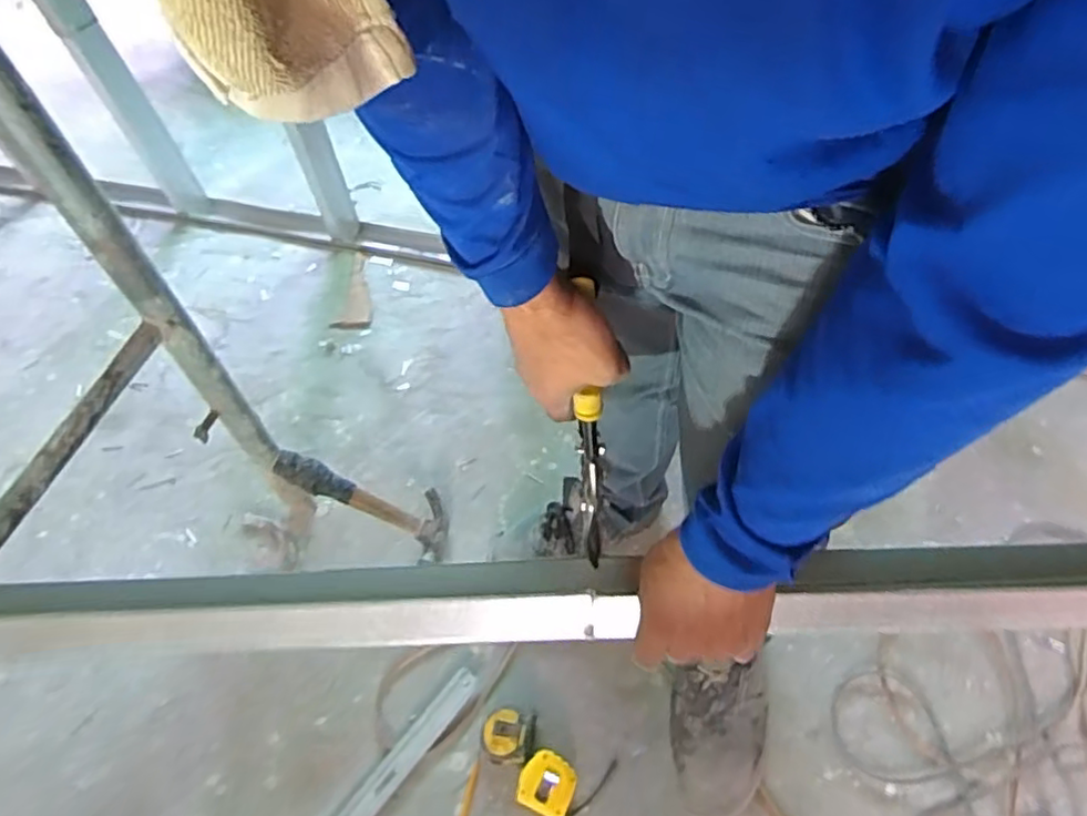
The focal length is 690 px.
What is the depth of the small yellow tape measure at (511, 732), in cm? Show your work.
Edges: (508, 707), (508, 763)
Physical size across the line of sight: about 7.6 cm
Apparent size = 763 - 707 = 56 px
Distance from the camera = focal length * physical size / apparent size = 690 * 7.6 / 56 = 93.6 cm
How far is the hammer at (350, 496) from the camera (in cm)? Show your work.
Edges: (281, 449), (447, 541)
Physical size across the line of sight: about 29.7 cm
Apparent size = sqrt((447 - 281)^2 + (541 - 449)^2) = 190 px
Distance from the camera = focal length * physical size / apparent size = 690 * 29.7 / 190 = 107.9 cm
